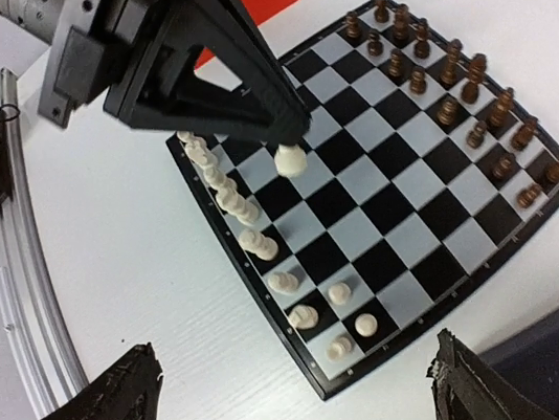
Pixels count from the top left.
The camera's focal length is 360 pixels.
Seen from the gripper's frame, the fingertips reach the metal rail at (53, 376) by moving 25.9 cm left, 22.6 cm down and 10.8 cm forward.
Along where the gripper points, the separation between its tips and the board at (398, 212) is 17.0 cm.
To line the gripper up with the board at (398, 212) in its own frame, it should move 8.1 cm right and 5.1 cm down.
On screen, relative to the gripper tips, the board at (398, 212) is higher.
